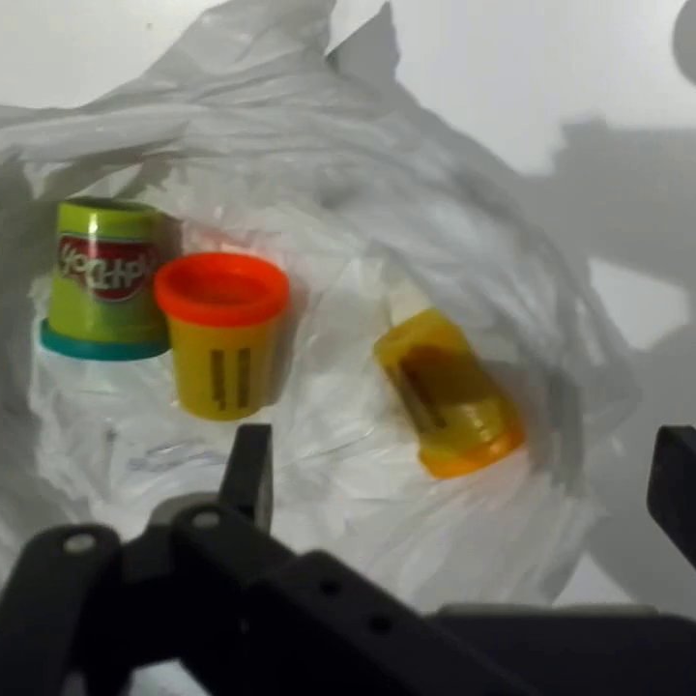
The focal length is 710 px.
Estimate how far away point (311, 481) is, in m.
0.330
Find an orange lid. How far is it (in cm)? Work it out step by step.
Pixel: (475, 455)
Edge pixels: (424, 465), (525, 438)
Apparent size = √((525 - 424)² + (465 - 438)²) = 105 px
True size ≈ 4.0 cm
Distance from the camera = focal length × true size / apparent size = 710 × 4.0 / 105 = 27.0 cm
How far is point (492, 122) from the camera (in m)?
0.262
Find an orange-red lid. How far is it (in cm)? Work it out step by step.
Pixel: (222, 304)
Edge pixels: (155, 289), (288, 289)
Apparent size = 288 - 155 = 133 px
True size ≈ 4.9 cm
Distance from the camera = focal length × true size / apparent size = 710 × 4.9 / 133 = 26.2 cm
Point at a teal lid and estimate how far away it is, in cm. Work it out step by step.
Pixel: (102, 348)
Edge pixels: (40, 335), (156, 355)
Apparent size = √((156 - 40)² + (355 - 335)²) = 118 px
True size ≈ 4.4 cm
Distance from the camera = focal length × true size / apparent size = 710 × 4.4 / 118 = 26.5 cm
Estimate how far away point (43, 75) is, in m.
0.275
